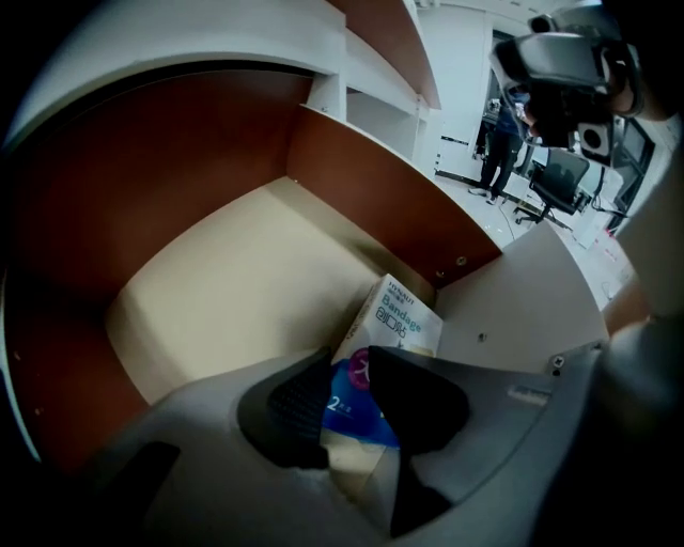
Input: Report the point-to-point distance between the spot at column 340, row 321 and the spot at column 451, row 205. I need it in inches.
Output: 6.1
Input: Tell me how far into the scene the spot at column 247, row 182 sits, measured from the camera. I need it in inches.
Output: 6.2
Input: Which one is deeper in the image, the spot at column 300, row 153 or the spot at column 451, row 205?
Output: spot at column 300, row 153
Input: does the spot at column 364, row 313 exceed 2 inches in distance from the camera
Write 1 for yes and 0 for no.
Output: 1
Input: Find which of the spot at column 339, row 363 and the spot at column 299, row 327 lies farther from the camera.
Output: spot at column 299, row 327
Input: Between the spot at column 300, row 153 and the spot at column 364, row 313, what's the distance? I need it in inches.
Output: 7.9
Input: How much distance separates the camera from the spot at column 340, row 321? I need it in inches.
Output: 5.8
